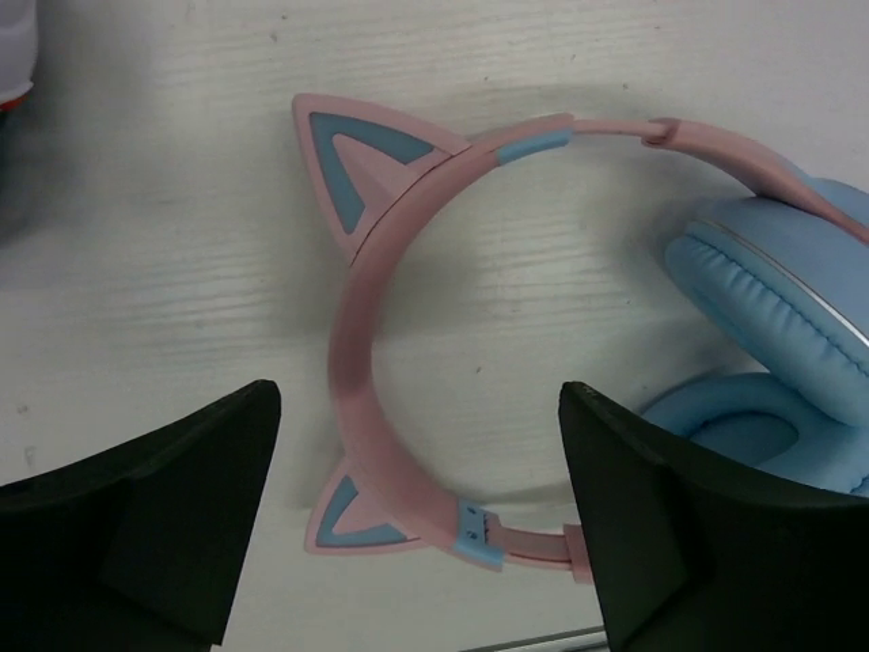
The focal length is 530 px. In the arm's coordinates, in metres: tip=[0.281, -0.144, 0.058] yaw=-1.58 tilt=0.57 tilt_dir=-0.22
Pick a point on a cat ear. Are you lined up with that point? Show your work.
Cat ear: at (367, 152)
Where the gripper would land: (403, 323)
Gap right in the picture ≈ -0.011 m
Gap up in the picture ≈ 0.064 m
Picture right, in the arm's axes = (cos(yaw), sin(yaw)) = (cos(-1.58), sin(-1.58)) = (-0.009, -1.000)
Picture up, in the arm's axes = (-sin(yaw), cos(yaw)) = (1.000, -0.009)
Move = gap right * picture right + gap up * picture up = -0.011 * (-0.009, -1.000) + 0.064 * (1.000, -0.009) = (0.064, 0.010) m
Goal = tip + move = (0.281, -0.144) + (0.064, 0.010) = (0.345, -0.134) m
Length of the move = sqrt(0.064^2 + 0.010^2) = 0.065 m
Lined up (within 0.02 m)? 0.065 >= 0.02, so no
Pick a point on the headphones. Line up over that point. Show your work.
Headphones: at (774, 264)
Where the gripper would land: (403, 323)
Gap right in the picture ≈ 0.105 m
Gap up in the picture ≈ 0.033 m
Picture right, in the arm's axes = (cos(yaw), sin(yaw)) = (cos(-1.58), sin(-1.58)) = (-0.009, -1.000)
Picture up, in the arm's axes = (-sin(yaw), cos(yaw)) = (1.000, -0.009)
Move = gap right * picture right + gap up * picture up = 0.105 * (-0.009, -1.000) + 0.033 * (1.000, -0.009) = (0.032, -0.105) m
Goal = tip + move = (0.281, -0.144) + (0.032, -0.105) = (0.313, -0.249) m
Length of the move = sqrt(0.032^2 + (-0.105)^2) = 0.110 m
Already lined up (within 0.02 m)? 0.110 >= 0.02, so no
